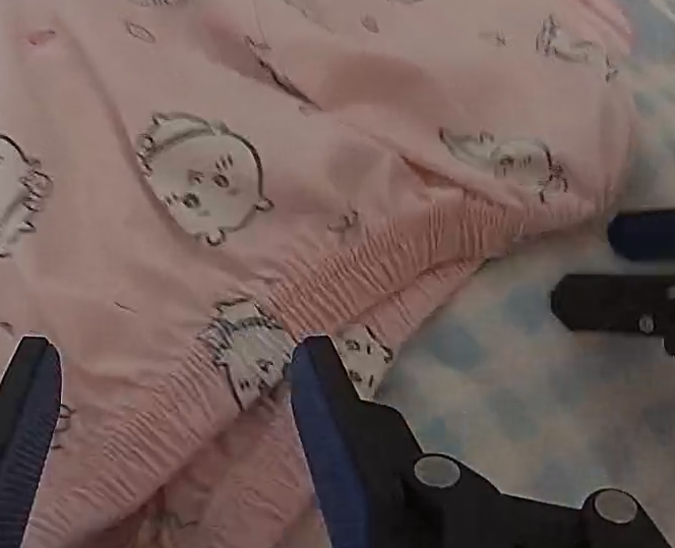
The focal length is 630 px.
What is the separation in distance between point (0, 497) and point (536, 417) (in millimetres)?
155

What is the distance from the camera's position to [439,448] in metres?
0.176

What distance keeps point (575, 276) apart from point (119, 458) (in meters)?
0.146

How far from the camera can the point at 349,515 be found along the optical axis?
0.274 ft

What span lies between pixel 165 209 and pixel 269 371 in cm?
5.9

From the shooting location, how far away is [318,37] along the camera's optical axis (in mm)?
216

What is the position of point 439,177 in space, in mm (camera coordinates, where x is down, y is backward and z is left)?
(-30, -201, -34)

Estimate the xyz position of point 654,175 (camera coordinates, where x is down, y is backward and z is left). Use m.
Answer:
(-0.034, -0.231, -0.132)

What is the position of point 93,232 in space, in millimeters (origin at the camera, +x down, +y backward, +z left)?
(-12, -176, 72)

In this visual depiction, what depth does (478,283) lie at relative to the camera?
20.0 cm

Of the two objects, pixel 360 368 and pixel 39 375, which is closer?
pixel 39 375

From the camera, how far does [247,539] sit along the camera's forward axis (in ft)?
0.475

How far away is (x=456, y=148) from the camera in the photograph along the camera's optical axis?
0.682ft

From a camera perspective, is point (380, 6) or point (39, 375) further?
point (380, 6)

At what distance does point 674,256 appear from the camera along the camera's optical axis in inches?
8.20

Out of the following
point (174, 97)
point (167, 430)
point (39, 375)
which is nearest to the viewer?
point (39, 375)

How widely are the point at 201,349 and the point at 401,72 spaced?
12.5cm

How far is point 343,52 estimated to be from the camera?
0.706 feet

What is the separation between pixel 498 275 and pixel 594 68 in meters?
0.110

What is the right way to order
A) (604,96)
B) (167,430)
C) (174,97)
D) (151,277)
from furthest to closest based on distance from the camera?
(604,96)
(174,97)
(151,277)
(167,430)

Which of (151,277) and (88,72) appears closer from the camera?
(151,277)

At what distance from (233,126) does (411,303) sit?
7.9 cm

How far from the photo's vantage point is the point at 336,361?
0.359ft
